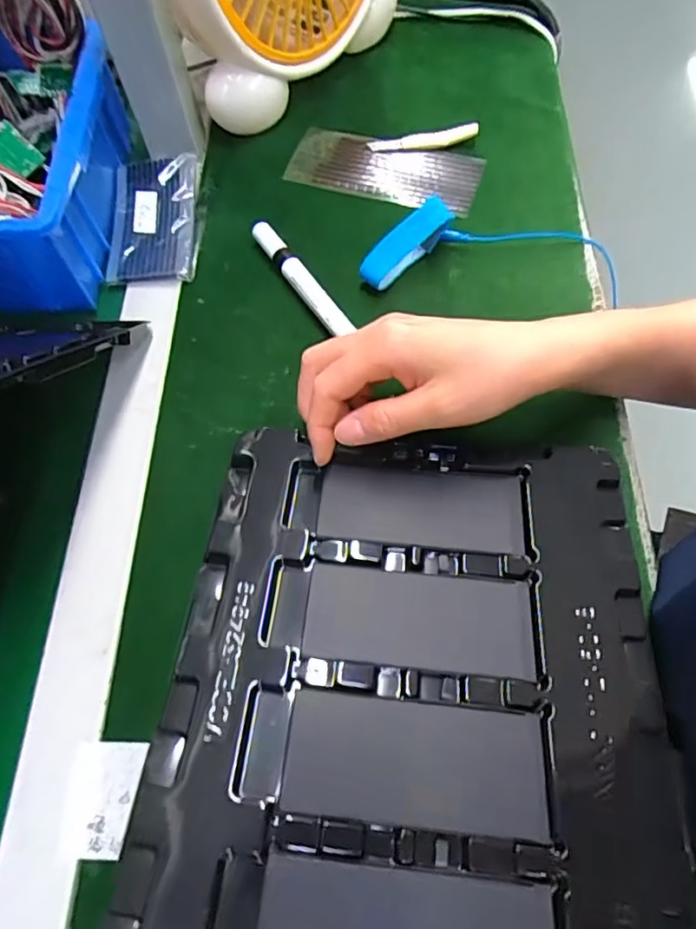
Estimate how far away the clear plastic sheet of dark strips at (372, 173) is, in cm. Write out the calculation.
Endpoints: (293, 152), (478, 187)
True size ≈ 14.9 cm
Size in the image = √((478 − 293)² + (187 − 152)²) = 188 px
Focal length ≈ 570 px
Depth = focal length × true size ÷ size in the image = 570 × 14.9 ÷ 188 = 45.2 cm
